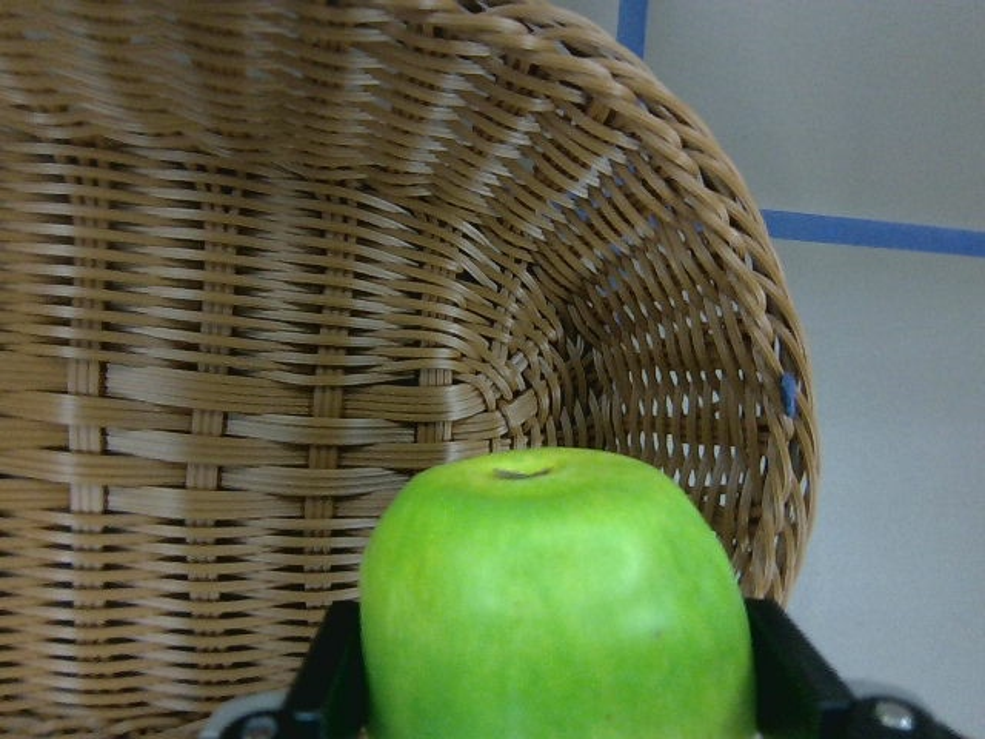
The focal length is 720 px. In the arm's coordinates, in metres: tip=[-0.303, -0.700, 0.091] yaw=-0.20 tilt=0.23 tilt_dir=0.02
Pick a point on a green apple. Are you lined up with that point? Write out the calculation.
Green apple: pixel (553, 602)
Going straight down, the gripper lands at: (548, 627)
Offset right in the image: about -0.008 m
Offset up in the image: about 0.018 m
Image right, in the arm's axes = (cos(yaw), sin(yaw)) = (cos(-0.20), sin(-0.20)) = (0.980, -0.199)
Image up, in the arm's axes = (-sin(yaw), cos(yaw)) = (0.199, 0.980)
Move = offset right * image right + offset up * image up = -0.008 * (0.980, -0.199) + 0.018 * (0.199, 0.980) = (-0.004, 0.019) m
Target = tip + move = (-0.303, -0.700) + (-0.004, 0.019) = (-0.307, -0.681) m
Length of the move = sqrt((-0.004)^2 + 0.019^2) = 0.019 m
Lined up (within 0.02 m)? 0.019 < 0.02, so yes
